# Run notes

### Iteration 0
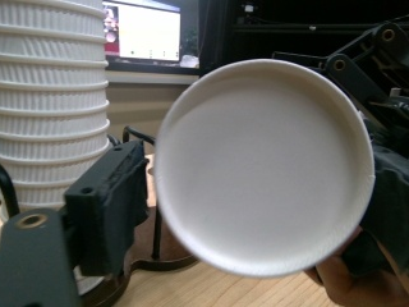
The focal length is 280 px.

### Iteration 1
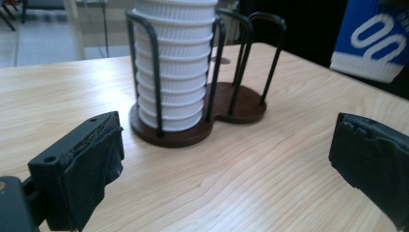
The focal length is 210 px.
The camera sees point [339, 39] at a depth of 21 centimeters.
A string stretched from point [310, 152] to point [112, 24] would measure 145 centimeters.
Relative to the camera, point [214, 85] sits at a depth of 24 centimeters.
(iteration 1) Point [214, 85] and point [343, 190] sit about 17 centimeters from each other.
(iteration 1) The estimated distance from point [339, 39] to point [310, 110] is 16 centimeters.
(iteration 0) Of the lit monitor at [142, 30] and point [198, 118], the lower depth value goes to point [198, 118].
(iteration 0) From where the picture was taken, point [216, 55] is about 156 centimeters away.
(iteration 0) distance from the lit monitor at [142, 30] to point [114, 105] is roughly 69 centimeters
